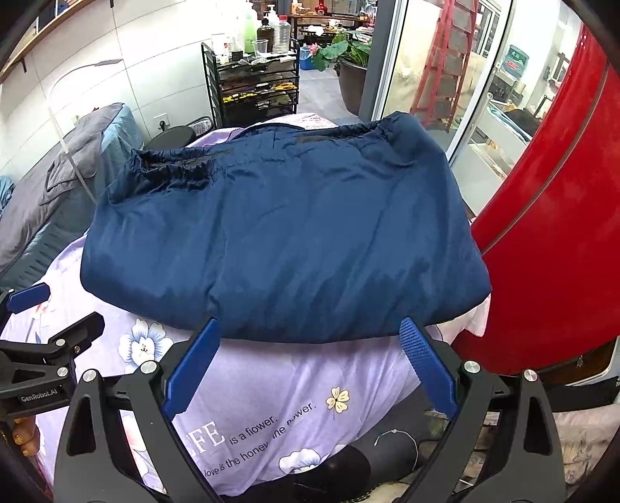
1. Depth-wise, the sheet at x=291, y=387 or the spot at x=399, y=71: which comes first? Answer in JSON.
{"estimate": "sheet at x=291, y=387"}
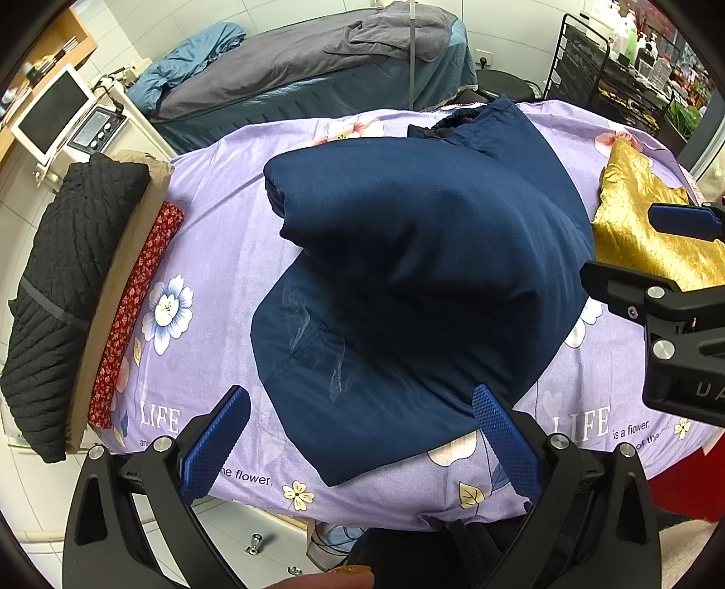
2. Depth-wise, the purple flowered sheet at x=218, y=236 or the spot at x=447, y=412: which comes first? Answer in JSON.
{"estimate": "spot at x=447, y=412"}
